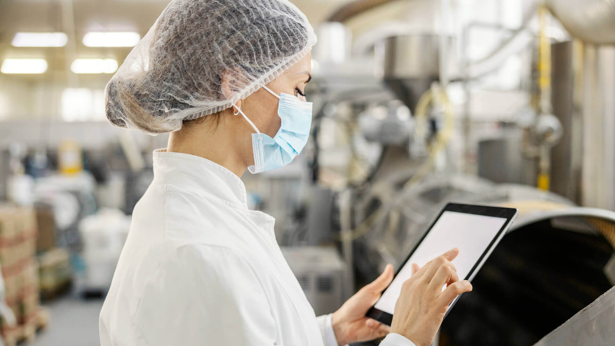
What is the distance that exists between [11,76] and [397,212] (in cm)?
338

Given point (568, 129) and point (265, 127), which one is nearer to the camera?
point (265, 127)

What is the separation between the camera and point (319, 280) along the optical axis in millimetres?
2385

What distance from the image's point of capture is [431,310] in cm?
62

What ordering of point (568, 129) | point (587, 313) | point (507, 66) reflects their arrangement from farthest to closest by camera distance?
point (507, 66) → point (568, 129) → point (587, 313)

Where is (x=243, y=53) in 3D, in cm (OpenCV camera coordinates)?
(-10, -19, 71)

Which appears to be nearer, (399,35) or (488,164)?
(399,35)

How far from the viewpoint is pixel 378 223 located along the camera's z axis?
2463 mm

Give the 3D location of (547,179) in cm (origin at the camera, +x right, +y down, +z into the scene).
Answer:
(111, 3, 203)

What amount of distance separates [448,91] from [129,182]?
9.53 ft

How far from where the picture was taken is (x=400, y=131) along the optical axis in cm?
252

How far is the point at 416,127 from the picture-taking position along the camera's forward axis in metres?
2.52

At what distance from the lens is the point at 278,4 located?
77 centimetres

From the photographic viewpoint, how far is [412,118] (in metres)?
2.59

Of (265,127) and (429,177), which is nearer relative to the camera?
(265,127)

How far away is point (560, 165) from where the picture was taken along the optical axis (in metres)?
2.01

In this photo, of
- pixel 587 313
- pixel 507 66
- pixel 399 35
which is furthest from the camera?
pixel 507 66

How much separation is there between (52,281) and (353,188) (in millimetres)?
2578

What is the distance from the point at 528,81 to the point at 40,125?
3.78 meters

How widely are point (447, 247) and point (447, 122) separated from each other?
1661mm

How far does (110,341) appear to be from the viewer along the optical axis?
69 centimetres

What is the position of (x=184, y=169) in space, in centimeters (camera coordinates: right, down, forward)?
(-19, -1, 69)

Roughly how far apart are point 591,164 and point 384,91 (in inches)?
62.8
